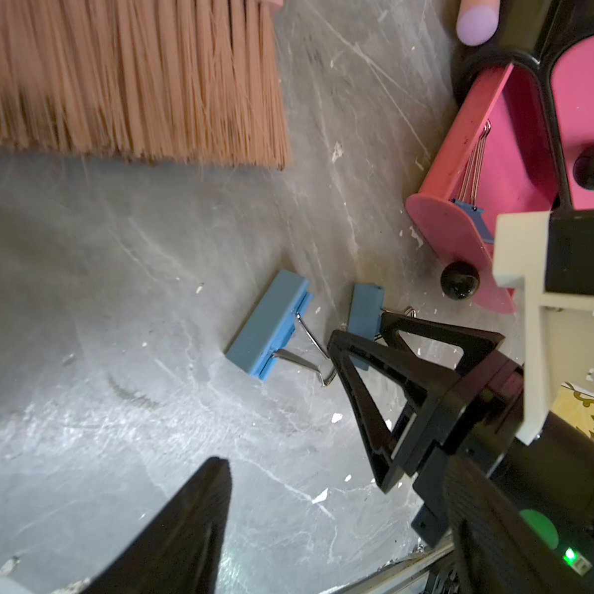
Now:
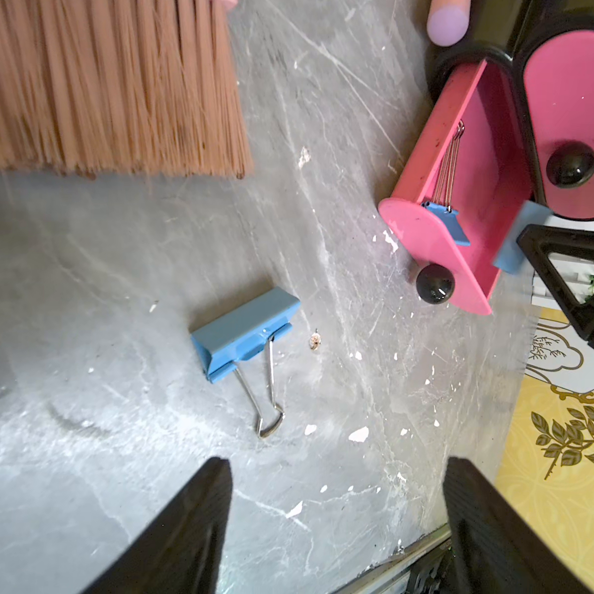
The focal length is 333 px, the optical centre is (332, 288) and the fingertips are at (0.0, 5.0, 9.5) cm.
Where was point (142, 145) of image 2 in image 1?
[197, 135]
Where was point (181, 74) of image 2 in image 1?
[232, 70]
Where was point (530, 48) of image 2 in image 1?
[558, 50]
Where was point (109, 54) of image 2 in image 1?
[171, 51]
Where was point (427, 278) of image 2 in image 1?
[451, 275]
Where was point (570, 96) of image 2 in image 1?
out of view
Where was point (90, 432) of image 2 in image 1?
[142, 402]
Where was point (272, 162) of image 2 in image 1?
[308, 155]
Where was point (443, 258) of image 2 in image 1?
[469, 254]
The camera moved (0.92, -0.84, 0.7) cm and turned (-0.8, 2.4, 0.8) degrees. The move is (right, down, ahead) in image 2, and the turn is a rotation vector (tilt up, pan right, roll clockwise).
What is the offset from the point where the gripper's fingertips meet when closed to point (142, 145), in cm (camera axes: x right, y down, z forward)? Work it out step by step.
Match in image 1: (197, 135)
Lens distortion: small
Corrected for the turn = (197, 135) rotated by (0.8, -2.4, -0.8) degrees = (177, 129)
Shift in x = 177 - 142 = 35 px
Pixels from centre = 177 - 332 = -155 px
Depth = (focal length * move right - pixels from centre * move ahead) / shift = (333 * 0.92 - (-155) * 0.7) / 35 = (306.36 - (-108.5)) / 35 = 414.86 / 35 = 11.9 cm
Right of the camera ~ -6.8 cm
Down from the camera ~ -4.8 cm
From the fingertips = (right, down, depth) - fingertips = (-6.8, -4.8, 11.9) - (0.0, 5.0, 9.5) = (-6.8, -9.8, 2.4) cm
Would the fingertips close on that exact spot? no
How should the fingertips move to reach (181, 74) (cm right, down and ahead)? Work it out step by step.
Match in image 1: (232, 70)
Lens distortion: small
Corrected for the turn = (232, 70) rotated by (0.8, -2.4, -0.8) degrees = (212, 62)
Shift in x = 212 - 181 = 31 px
Pixels from centre = 212 - 332 = -120 px
Depth = (focal length * move right - pixels from centre * move ahead) / shift = (333 * 0.92 - (-120) * 0.7) / 31 = (306.36 - (-84)) / 31 = 390.36 / 31 = 12.6 cm
Right of the camera ~ -5.7 cm
Down from the camera ~ -7.6 cm
From the fingertips = (right, down, depth) - fingertips = (-5.7, -7.6, 12.6) - (0.0, 5.0, 9.5) = (-5.7, -12.6, 3.1) cm
Would the fingertips close on that exact spot? no
